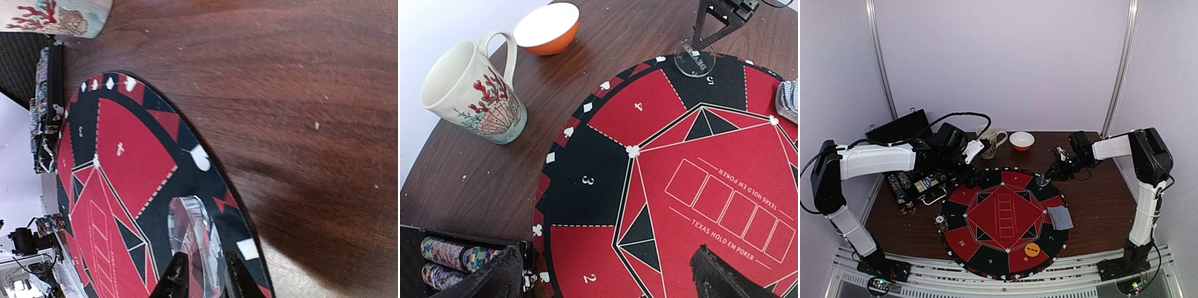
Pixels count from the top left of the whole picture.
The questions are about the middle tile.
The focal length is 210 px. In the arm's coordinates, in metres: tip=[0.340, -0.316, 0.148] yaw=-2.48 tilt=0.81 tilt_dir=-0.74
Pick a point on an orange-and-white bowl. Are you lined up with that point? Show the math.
Orange-and-white bowl: pixel (548, 28)
Spot straight below the gripper: (629, 244)
Offset right in the picture ≈ -0.126 m
Offset up in the picture ≈ 0.346 m
Picture right, in the arm's axes = (cos(yaw), sin(yaw)) = (cos(-2.48), sin(-2.48)) = (-0.789, -0.614)
Picture up, in the arm's axes = (-sin(yaw), cos(yaw)) = (0.614, -0.789)
Move = offset right × picture right + offset up × picture up = -0.126 × (-0.789, -0.614) + 0.346 × (0.614, -0.789) = (0.312, -0.196) m
Target = tip + move = (0.340, -0.316) + (0.312, -0.196) = (0.652, -0.512) m
Length of the move = √(0.312² + (-0.196)²) = 0.368 m
Lined up (within 0.02 m)? 0.368 ≥ 0.02, so no
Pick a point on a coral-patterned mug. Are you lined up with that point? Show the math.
Coral-patterned mug: pixel (471, 93)
Spot straight below the gripper: (629, 244)
Offset right in the picture ≈ -0.142 m
Offset up in the picture ≈ 0.137 m
Picture right, in the arm's axes = (cos(yaw), sin(yaw)) = (cos(-2.48), sin(-2.48)) = (-0.789, -0.614)
Picture up, in the arm's axes = (-sin(yaw), cos(yaw)) = (0.614, -0.789)
Move = offset right × picture right + offset up × picture up = -0.142 × (-0.789, -0.614) + 0.137 × (0.614, -0.789) = (0.196, -0.021) m
Target = tip + move = (0.340, -0.316) + (0.196, -0.021) = (0.536, -0.337) m
Length of the move = √(0.196² + (-0.021)²) = 0.197 m
Lined up (within 0.02 m)? 0.197 ≥ 0.02, so no
